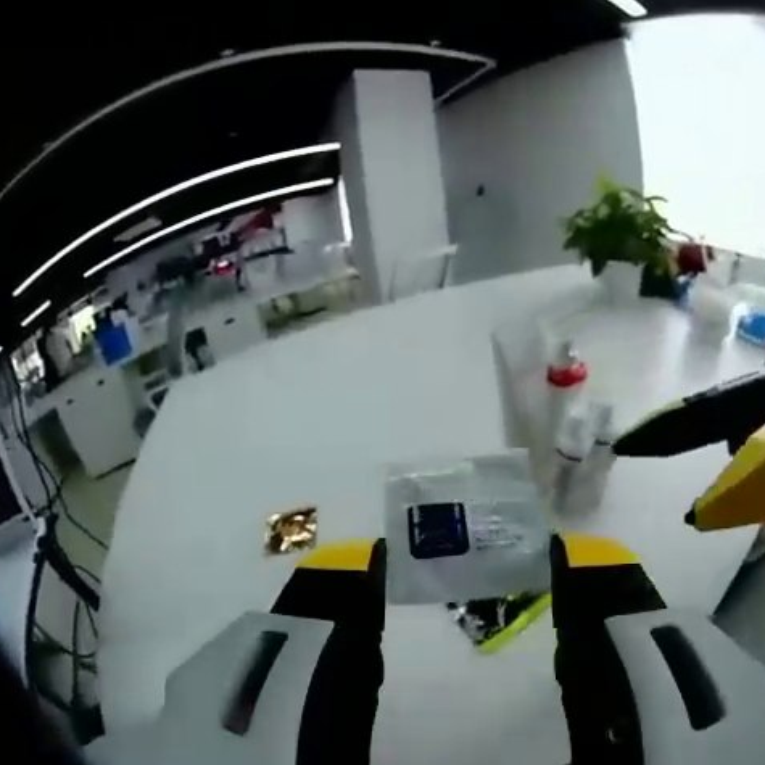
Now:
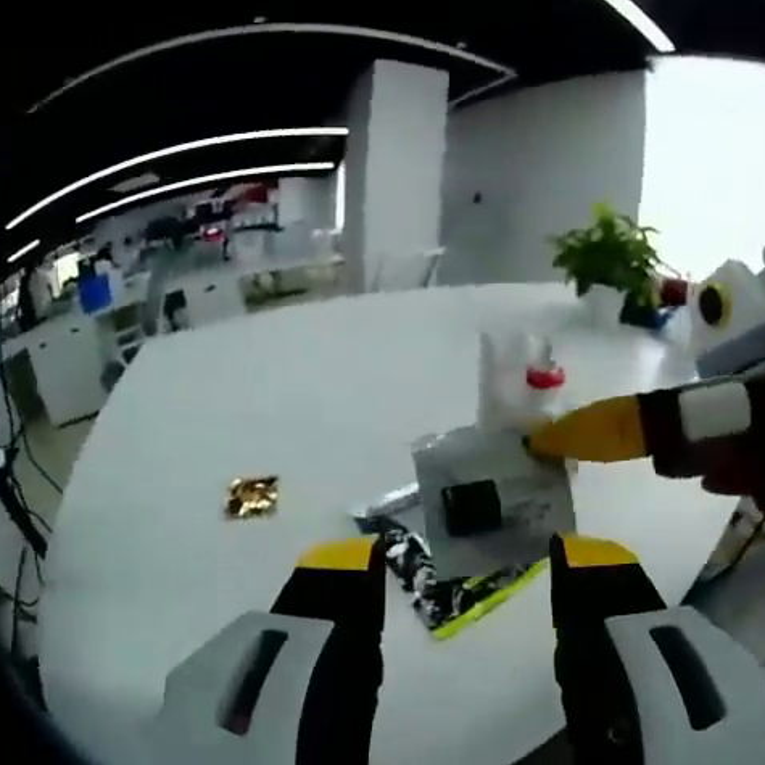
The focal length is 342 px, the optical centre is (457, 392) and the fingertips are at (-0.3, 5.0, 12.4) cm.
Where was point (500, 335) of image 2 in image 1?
[515, 339]
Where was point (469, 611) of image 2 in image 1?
[513, 622]
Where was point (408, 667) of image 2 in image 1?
[451, 679]
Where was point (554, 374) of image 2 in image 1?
[575, 370]
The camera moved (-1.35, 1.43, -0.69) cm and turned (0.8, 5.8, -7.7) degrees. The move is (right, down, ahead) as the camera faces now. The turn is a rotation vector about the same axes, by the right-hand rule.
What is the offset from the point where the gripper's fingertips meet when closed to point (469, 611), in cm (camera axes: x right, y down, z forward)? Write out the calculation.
Match in image 1: (513, 622)
Lens distortion: too large to triangulate
Estimated depth ~ 23.3 cm
Right of the camera ~ 1.0 cm
Down from the camera ~ 17.5 cm
Offset = (right, down, depth) - fingertips = (1.0, 17.5, 23.3) - (-0.3, 5.0, 12.4) = (1.3, 12.5, 10.9) cm
Between the fingers? no
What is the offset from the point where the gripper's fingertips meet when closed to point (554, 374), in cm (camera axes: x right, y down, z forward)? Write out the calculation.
Match in image 1: (575, 370)
Lens distortion: too large to triangulate
Estimated depth ~ 32.3 cm
Right of the camera ~ 9.5 cm
Down from the camera ~ -1.8 cm
Offset = (right, down, depth) - fingertips = (9.5, -1.8, 32.3) - (-0.3, 5.0, 12.4) = (9.8, -6.8, 19.9) cm
Between the fingers? no
